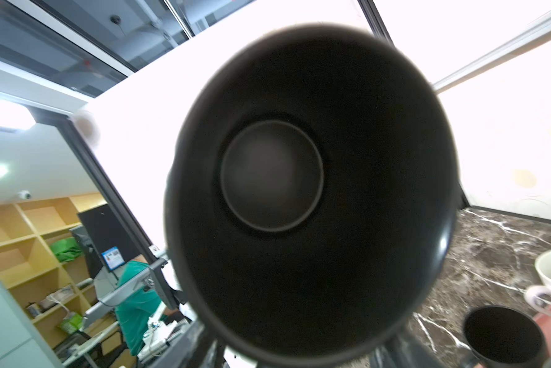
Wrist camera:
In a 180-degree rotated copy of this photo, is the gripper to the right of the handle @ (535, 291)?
yes
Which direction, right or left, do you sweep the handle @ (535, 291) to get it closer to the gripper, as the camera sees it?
left
